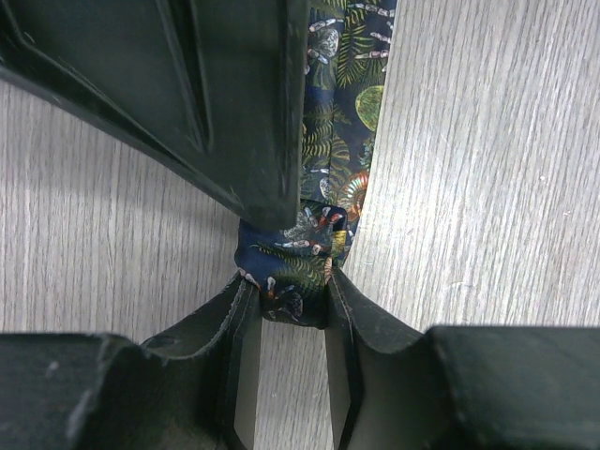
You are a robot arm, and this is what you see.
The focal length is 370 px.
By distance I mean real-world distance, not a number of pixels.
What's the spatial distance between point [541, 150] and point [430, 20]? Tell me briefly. That's roughly 2.7 inches.
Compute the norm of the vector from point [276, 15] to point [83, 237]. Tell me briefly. My estimate is 5.1 inches.
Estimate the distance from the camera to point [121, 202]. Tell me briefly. Maybe 6.0 inches.
